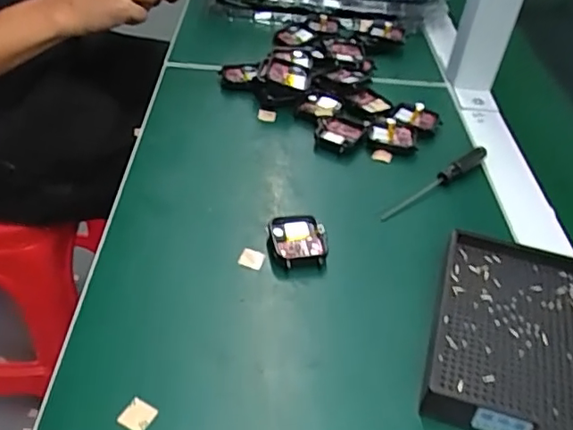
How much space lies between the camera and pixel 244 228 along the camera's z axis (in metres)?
0.417

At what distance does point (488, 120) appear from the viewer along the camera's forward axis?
0.565 metres

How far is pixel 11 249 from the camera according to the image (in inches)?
32.98

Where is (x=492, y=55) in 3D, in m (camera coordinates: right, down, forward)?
(0.209, -0.162, 0.583)

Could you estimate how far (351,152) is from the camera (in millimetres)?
499

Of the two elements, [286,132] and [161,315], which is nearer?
[161,315]

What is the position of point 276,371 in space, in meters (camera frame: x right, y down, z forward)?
(-0.006, 0.090, 0.330)

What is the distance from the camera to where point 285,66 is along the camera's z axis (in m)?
0.556

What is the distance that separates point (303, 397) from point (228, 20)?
0.512m

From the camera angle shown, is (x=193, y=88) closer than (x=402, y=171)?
No

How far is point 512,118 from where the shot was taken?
0.629 meters

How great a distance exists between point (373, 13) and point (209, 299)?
0.486 m

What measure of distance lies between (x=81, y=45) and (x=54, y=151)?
146 millimetres

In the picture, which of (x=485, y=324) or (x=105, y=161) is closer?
(x=485, y=324)

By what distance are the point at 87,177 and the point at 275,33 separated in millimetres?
333

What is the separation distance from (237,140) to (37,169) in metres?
0.409

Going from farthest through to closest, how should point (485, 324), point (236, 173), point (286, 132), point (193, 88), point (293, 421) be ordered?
point (193, 88), point (286, 132), point (236, 173), point (485, 324), point (293, 421)

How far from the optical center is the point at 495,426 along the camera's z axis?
0.976ft

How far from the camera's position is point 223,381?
32.4cm

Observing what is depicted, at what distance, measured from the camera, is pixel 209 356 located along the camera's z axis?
0.338 m

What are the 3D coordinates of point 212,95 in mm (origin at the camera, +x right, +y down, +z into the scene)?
(-73, -119, 570)

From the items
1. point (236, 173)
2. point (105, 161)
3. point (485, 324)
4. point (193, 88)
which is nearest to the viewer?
point (485, 324)

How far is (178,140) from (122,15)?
11.02 inches
